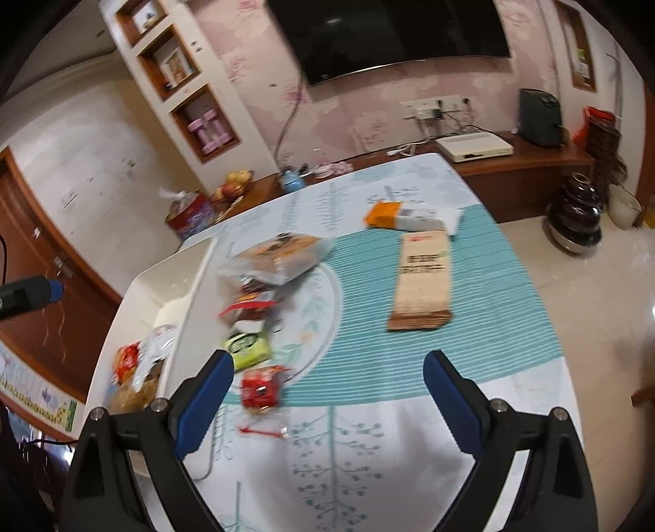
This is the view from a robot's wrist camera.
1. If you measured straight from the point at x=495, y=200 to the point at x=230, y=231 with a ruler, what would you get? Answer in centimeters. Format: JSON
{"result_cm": 111.8}
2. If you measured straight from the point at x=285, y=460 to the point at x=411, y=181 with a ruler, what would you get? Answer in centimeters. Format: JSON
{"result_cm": 42.4}
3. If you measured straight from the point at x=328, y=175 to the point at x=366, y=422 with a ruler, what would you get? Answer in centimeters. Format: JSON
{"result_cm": 118.1}
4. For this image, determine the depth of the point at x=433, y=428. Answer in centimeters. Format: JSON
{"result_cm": 16.1}
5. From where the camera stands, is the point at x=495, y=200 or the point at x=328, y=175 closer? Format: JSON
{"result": "point at x=495, y=200"}
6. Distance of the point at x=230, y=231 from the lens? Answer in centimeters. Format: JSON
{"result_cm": 51.5}
